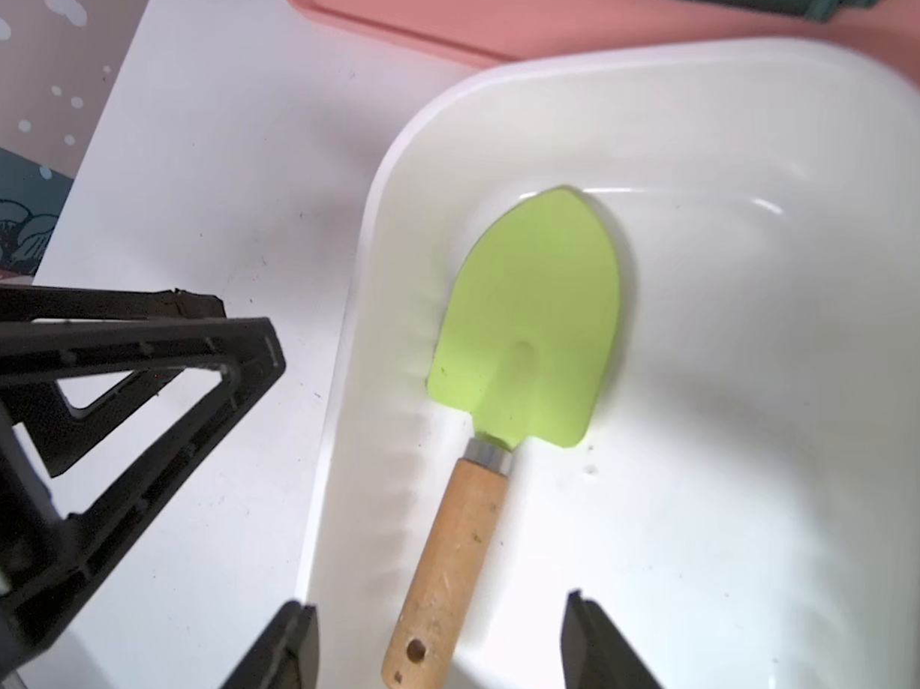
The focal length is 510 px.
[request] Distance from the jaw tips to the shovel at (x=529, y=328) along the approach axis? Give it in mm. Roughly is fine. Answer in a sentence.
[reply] Measured along the approach axis, the fingertips are short of the shovel by 118 mm.
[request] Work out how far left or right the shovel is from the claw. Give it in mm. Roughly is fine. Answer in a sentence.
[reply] To be in line with the shovel, the fingertips should slide 37 mm right.
